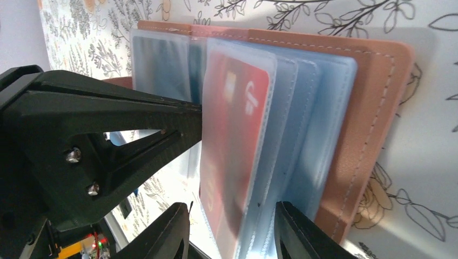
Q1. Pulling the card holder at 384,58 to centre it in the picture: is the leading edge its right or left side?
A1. left

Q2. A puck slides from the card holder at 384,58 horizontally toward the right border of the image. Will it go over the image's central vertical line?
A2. no

